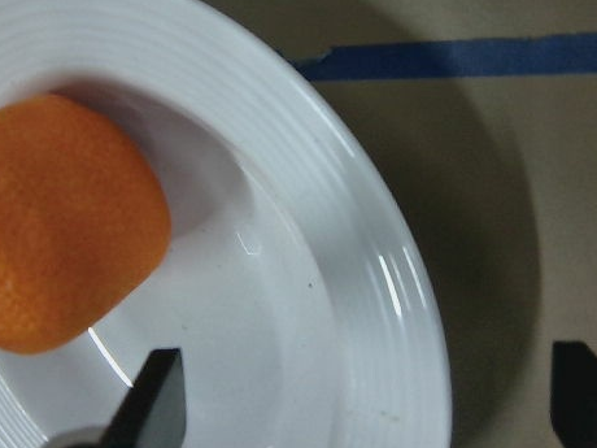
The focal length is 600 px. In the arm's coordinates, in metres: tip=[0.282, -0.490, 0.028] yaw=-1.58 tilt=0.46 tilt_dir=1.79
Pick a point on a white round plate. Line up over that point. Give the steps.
White round plate: at (288, 290)
Spot straight below the gripper: (369, 350)
Error right in the image ≈ -0.035 m
Error up in the image ≈ 0.003 m
Image right, in the arm's axes = (cos(yaw), sin(yaw)) = (cos(-1.58), sin(-1.58)) = (-0.009, -1.000)
Image up, in the arm's axes = (-sin(yaw), cos(yaw)) = (1.000, -0.009)
Move = error right * image right + error up * image up = -0.035 * (-0.009, -1.000) + 0.003 * (1.000, -0.009) = (0.003, 0.035) m
Goal = tip + move = (0.282, -0.490) + (0.003, 0.035) = (0.285, -0.455) m
Length of the move = sqrt(0.003^2 + 0.035^2) = 0.035 m
Lined up before the move (within 0.02 m)? 0.035 >= 0.02, so no
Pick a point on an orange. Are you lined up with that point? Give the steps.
Orange: at (35, 212)
Spot straight below the gripper: (369, 350)
Error right in the image ≈ -0.080 m
Error up in the image ≈ 0.039 m
Image right, in the arm's axes = (cos(yaw), sin(yaw)) = (cos(-1.58), sin(-1.58)) = (-0.009, -1.000)
Image up, in the arm's axes = (-sin(yaw), cos(yaw)) = (1.000, -0.009)
Move = error right * image right + error up * image up = -0.080 * (-0.009, -1.000) + 0.039 * (1.000, -0.009) = (0.040, 0.080) m
Goal = tip + move = (0.282, -0.490) + (0.040, 0.080) = (0.322, -0.410) m
Length of the move = sqrt(0.040^2 + 0.080^2) = 0.089 m
Lined up (within 0.02 m)? 0.089 >= 0.02, so no
